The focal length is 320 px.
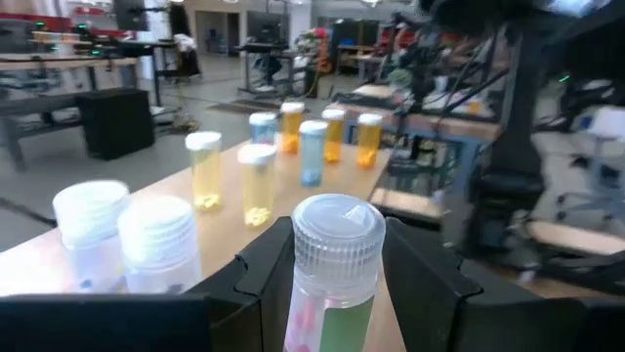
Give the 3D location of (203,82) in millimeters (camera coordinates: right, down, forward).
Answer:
(-1816, -1570, 5164)

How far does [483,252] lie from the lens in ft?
1.466

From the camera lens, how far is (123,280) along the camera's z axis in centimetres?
17.1

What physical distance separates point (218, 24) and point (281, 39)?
117.8 cm

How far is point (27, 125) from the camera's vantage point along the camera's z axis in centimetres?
260.9

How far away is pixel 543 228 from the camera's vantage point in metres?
0.532

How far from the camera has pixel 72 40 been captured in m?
2.910

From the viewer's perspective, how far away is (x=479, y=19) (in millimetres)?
321

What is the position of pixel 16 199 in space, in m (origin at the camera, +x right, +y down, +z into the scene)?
(-1.946, 0.139, 2.042)

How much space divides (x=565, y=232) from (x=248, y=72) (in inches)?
209.83

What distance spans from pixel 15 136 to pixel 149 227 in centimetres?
327.3

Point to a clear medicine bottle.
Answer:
[332, 279]

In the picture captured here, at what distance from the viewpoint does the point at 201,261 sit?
204mm

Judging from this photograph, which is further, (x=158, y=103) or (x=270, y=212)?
(x=158, y=103)

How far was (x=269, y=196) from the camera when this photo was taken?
246 millimetres

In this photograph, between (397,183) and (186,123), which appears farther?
(186,123)

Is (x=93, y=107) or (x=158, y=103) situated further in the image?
(x=158, y=103)

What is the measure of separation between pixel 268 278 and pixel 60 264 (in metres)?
0.197
